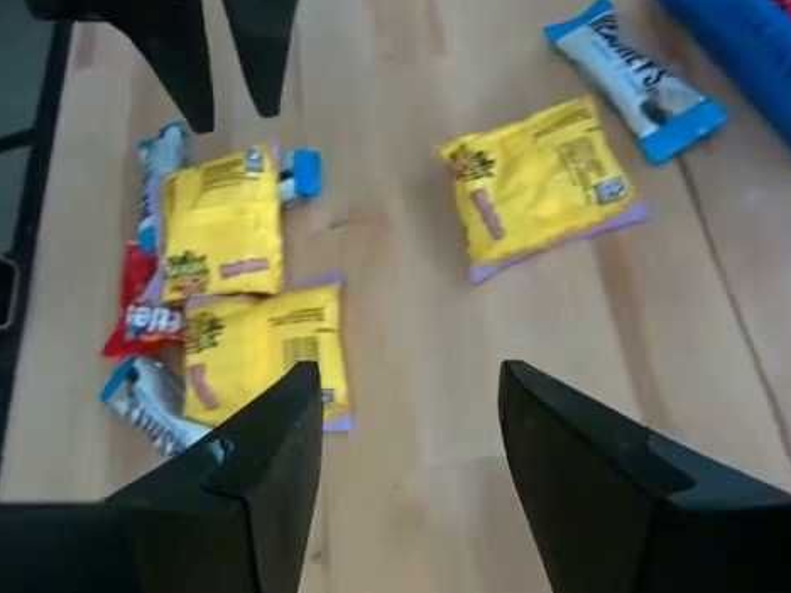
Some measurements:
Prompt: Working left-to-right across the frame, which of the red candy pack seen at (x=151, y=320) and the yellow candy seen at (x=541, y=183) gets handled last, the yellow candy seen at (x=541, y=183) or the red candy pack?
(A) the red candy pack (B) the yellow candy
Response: (B) the yellow candy

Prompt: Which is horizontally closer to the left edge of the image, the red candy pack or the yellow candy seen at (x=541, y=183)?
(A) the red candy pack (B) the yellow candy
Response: (A) the red candy pack

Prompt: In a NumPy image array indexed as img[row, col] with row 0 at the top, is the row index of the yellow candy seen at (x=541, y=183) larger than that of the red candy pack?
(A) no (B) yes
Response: (A) no

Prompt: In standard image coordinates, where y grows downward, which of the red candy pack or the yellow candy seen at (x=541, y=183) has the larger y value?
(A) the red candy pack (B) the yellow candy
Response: (A) the red candy pack

